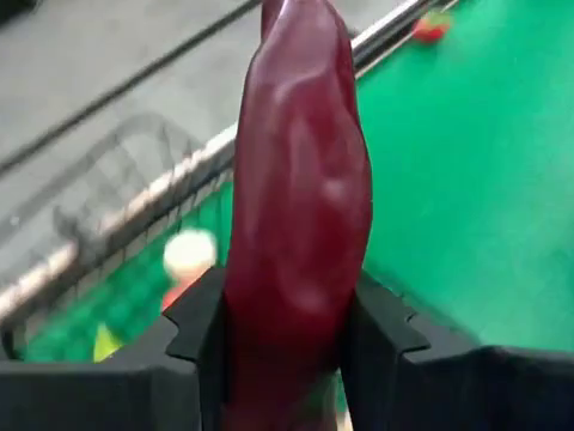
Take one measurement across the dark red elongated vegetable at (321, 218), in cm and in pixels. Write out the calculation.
Physical span: about 3.0 cm
Opposite edges: (233, 211), (369, 223)
Span in the image = sqrt((369 - 233)^2 + (223 - 211)^2) = 137 px
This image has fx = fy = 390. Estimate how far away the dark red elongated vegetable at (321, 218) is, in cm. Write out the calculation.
Distance = focal length * physical span / span in the image = 390 * 3.0 / 137 = 8.5 cm
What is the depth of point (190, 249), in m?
0.337
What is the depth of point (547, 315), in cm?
30.2
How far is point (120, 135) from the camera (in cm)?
169.7
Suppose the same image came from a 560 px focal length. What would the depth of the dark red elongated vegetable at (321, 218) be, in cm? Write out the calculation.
Distance = focal length * physical span / span in the image = 560 * 3.0 / 137 = 12.3 cm
